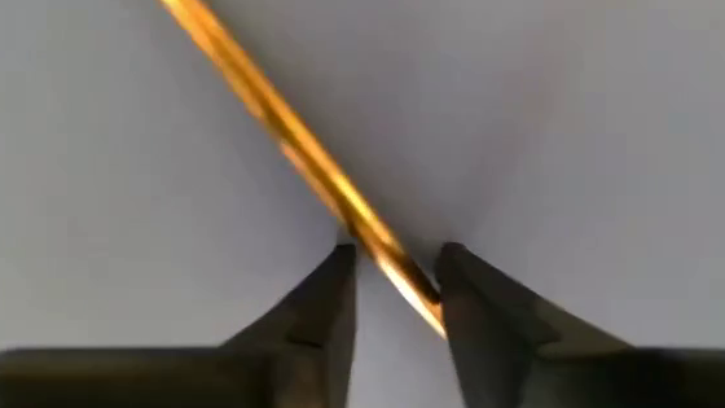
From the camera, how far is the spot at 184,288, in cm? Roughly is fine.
10 cm

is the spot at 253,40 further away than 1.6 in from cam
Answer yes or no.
yes

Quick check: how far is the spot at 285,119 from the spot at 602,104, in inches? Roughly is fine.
3 in

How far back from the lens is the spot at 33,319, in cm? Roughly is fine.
11 cm

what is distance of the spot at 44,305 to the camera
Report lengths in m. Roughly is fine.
0.10 m

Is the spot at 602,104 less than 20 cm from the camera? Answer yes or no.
yes

